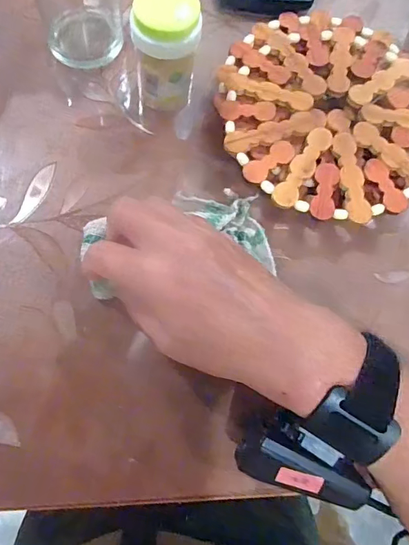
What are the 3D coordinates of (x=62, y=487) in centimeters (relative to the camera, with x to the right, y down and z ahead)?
(-8.7, 13.1, 25.9)

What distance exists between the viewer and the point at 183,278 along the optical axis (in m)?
0.224

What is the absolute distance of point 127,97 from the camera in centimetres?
34.1

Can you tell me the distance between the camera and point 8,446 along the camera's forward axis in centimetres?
26.6

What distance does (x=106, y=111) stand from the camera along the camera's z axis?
33.7 centimetres

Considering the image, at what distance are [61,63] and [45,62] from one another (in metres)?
0.014

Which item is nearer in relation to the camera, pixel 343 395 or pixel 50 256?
pixel 343 395

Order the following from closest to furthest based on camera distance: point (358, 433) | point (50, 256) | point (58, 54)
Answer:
point (358, 433), point (50, 256), point (58, 54)

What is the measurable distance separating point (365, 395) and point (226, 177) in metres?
0.187

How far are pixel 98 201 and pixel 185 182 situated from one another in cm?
6.8

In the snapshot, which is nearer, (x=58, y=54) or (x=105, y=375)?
(x=105, y=375)

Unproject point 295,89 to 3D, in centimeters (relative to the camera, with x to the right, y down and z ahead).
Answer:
(6.7, -13.7, 32.4)

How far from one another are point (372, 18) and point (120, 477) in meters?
0.432

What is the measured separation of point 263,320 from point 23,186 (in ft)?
0.680

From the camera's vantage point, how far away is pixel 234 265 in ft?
0.777

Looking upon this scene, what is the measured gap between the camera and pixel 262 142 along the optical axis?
12.24 inches

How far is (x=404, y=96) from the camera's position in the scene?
33.3 cm

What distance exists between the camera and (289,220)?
12.94 inches

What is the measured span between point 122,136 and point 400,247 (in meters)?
0.226

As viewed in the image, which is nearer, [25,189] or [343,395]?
[343,395]

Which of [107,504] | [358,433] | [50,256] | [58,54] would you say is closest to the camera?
[358,433]

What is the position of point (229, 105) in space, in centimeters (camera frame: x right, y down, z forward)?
(1.8, -12.5, 31.9)

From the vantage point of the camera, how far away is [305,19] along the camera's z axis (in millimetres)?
361
